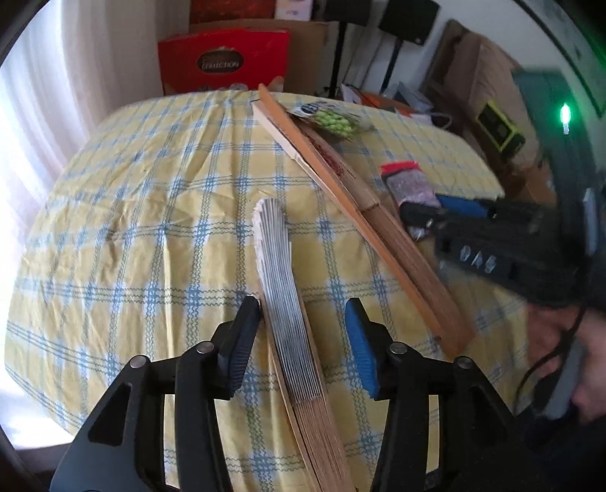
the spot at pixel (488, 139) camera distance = 41.0 centimetres
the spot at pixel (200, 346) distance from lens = 7.6 centimetres
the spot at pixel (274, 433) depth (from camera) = 8.8 centimetres
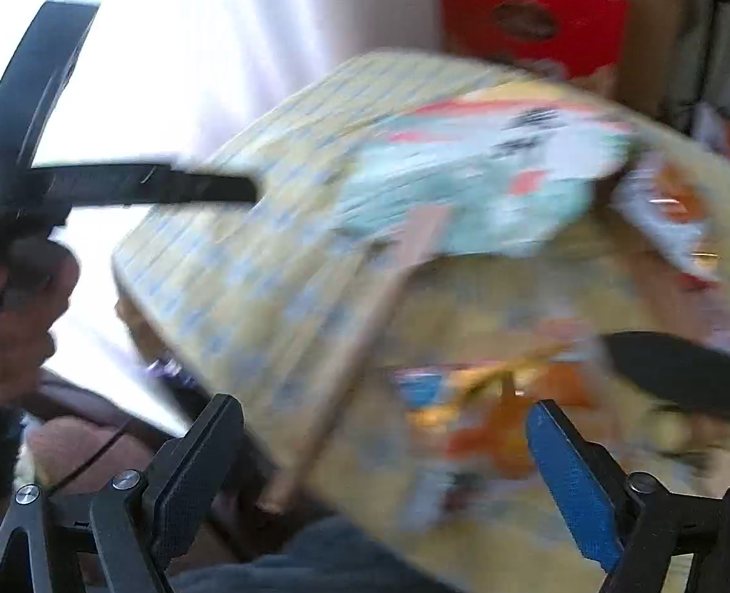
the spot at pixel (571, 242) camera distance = 21.6 centimetres
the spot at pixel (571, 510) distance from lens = 7.2 centimetres
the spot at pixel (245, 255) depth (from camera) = 25.8 centimetres
